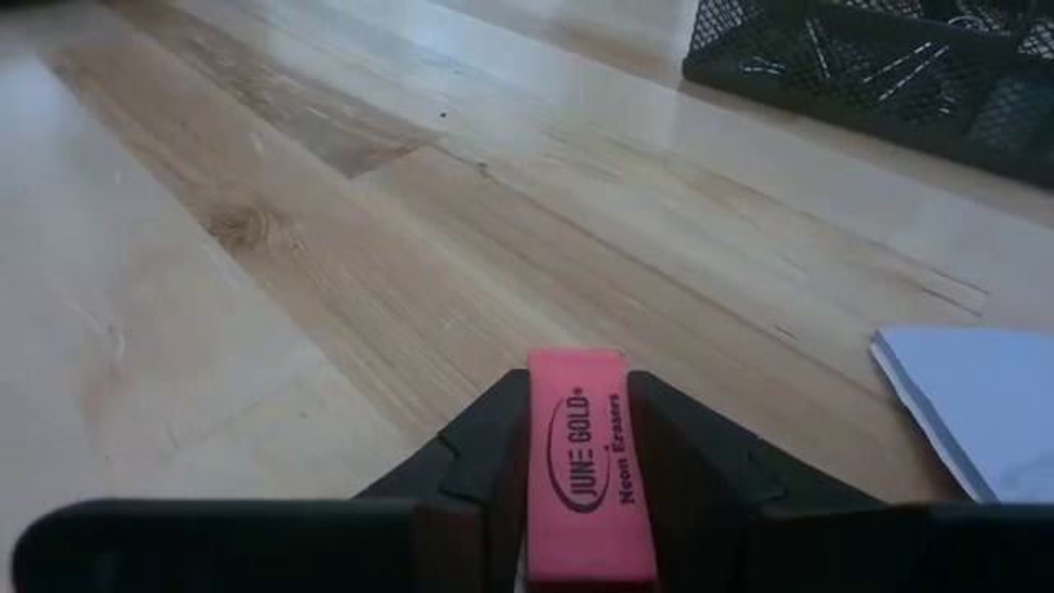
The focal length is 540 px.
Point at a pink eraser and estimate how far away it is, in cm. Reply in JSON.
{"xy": [590, 546], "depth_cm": 7.7}
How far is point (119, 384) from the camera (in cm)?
9.8
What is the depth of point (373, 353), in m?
0.105
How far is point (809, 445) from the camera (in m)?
0.095
